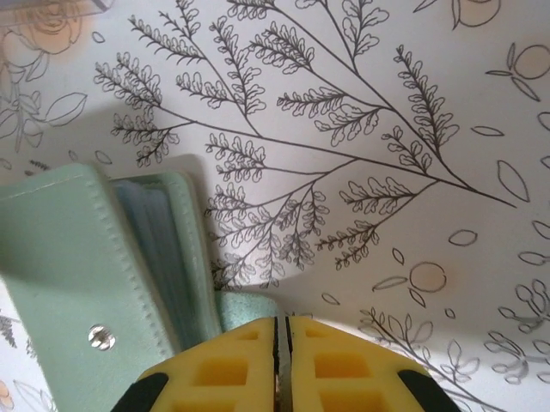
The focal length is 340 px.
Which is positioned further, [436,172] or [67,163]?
[67,163]

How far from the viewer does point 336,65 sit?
0.083m

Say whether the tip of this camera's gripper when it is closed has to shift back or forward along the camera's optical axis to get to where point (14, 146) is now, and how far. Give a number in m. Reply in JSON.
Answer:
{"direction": "forward", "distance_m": 0.030}

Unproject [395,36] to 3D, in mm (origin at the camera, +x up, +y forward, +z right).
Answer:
(39, 77, 27)

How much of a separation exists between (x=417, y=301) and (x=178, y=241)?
2.82 inches

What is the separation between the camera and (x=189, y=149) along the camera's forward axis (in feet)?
0.332

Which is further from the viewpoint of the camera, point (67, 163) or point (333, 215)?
point (67, 163)

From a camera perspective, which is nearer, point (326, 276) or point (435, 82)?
point (435, 82)

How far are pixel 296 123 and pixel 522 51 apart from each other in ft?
0.170

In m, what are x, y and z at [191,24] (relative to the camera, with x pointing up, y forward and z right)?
(0.050, 0.091, -0.024)

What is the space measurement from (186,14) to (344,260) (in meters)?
0.081

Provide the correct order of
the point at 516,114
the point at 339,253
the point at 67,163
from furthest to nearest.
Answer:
the point at 67,163 → the point at 339,253 → the point at 516,114

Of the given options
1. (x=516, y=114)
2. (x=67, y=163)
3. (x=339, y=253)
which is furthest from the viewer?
(x=67, y=163)

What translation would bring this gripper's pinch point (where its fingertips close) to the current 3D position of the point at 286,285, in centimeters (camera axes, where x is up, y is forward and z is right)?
(1.1, 0.9, 0.2)

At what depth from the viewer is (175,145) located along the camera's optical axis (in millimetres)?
102

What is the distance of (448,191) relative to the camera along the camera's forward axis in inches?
3.24

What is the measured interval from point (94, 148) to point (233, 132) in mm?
52

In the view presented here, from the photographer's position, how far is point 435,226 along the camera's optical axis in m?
0.085

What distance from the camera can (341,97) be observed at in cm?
8.4

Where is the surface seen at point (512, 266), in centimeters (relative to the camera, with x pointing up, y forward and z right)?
(-1.5, 8.2, 5.8)

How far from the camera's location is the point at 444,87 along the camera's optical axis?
77mm

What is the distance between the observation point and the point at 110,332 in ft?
0.322

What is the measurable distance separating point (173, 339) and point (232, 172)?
0.166 feet

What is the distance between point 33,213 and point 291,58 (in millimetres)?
82

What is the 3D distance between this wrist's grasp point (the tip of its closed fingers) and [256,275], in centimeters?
2.0

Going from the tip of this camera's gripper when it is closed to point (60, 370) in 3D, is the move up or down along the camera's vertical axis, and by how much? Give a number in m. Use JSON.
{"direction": "down", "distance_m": 0.021}

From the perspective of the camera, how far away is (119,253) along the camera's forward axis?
87mm
